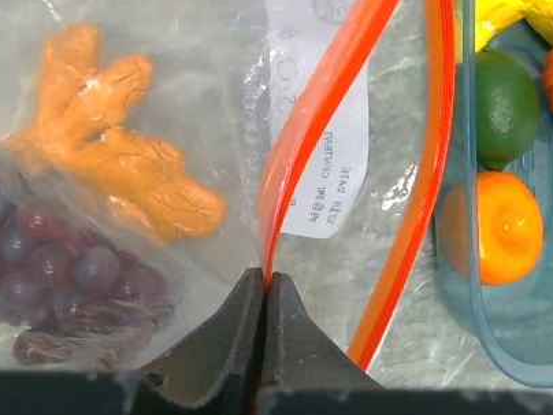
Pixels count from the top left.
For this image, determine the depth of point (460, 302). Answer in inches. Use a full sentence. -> Point (460, 302) is at a depth of 16.1 inches.
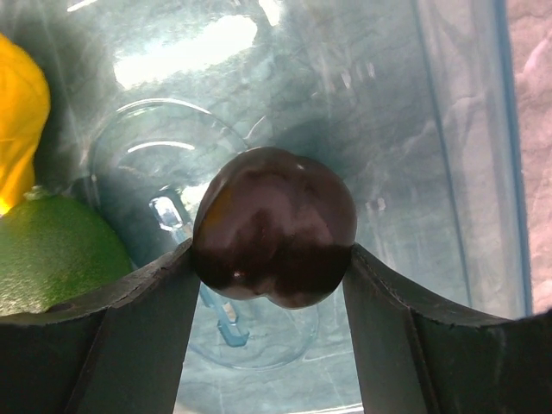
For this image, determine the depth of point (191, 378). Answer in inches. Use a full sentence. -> Point (191, 378) is at a depth of 9.7 inches.
